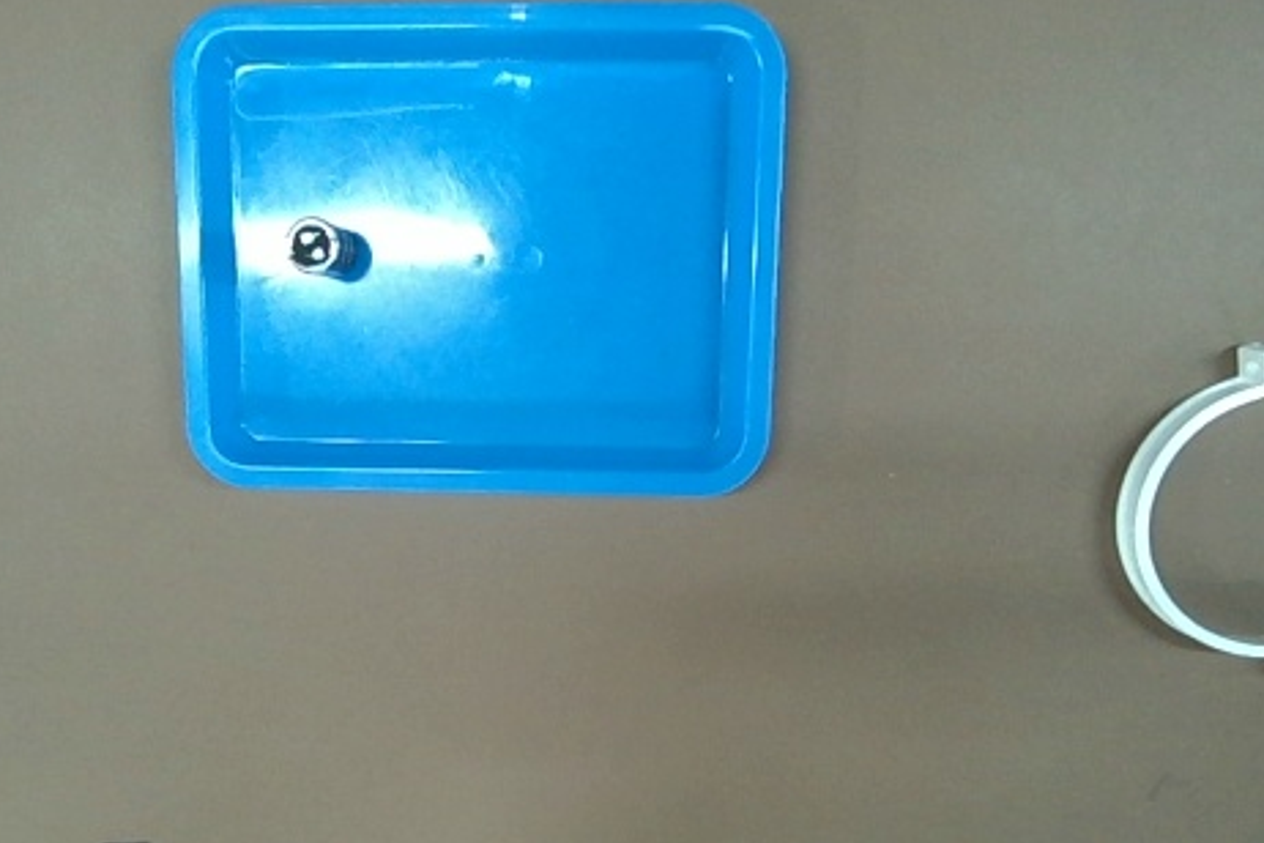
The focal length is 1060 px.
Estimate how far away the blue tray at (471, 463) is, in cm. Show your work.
True span ≈ 33.4 cm
Opposite edges: (179, 249), (781, 249)
Span in pixels = 781 − 179 = 602 px
Depth = focal length × true span / span in pixels = 1060 × 33.4 / 602 = 58.8 cm
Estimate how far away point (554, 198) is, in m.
0.605
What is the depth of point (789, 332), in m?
0.613
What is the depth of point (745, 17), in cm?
55.7
